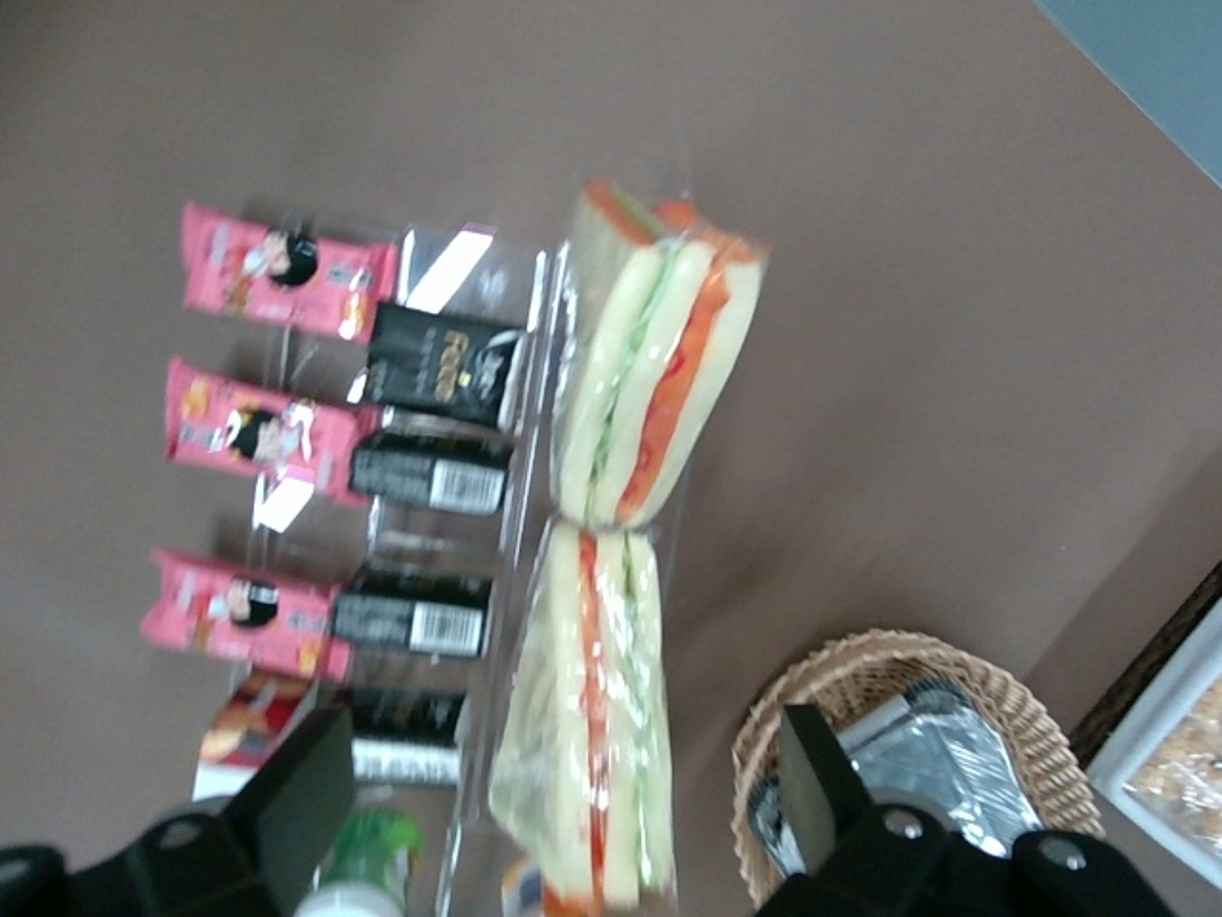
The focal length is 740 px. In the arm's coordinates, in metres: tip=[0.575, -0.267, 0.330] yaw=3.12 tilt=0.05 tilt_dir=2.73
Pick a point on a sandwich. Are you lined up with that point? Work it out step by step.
Sandwich: pixel (579, 788)
Spot straight below the gripper: (579, 522)
Gap right in the image ≈ -0.002 m
Gap up in the image ≈ -0.083 m
Image right, in the arm's axes = (cos(yaw), sin(yaw)) = (cos(3.12), sin(3.12)) = (-1.000, 0.022)
Image up, in the arm's axes = (-sin(yaw), cos(yaw)) = (-0.022, -1.000)
Move = gap right · image right + gap up · image up = -0.002 · (-1.000, 0.022) + (-0.083) · (-0.022, -1.000) = (0.004, 0.083) m
New position = tip + move = (0.575, -0.267) + (0.004, 0.083) = (0.579, -0.184) m
Length of the move = √(0.004² + 0.083²) = 0.083 m
Lined up (within 0.02 m)? 0.083 ≥ 0.02, so no
